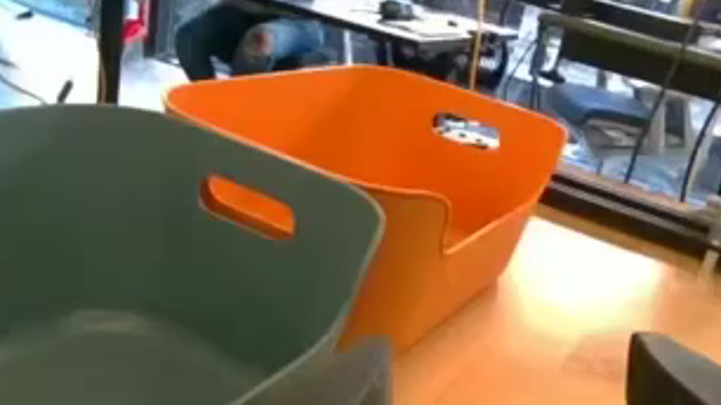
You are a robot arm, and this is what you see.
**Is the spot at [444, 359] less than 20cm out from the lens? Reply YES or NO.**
NO

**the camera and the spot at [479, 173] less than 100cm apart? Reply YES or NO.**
YES

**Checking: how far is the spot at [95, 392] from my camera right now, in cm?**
37.6cm

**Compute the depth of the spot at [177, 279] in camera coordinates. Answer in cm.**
42.0cm

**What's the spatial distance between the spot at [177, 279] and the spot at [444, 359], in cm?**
16.3cm

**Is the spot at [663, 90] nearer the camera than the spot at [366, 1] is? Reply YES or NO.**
YES

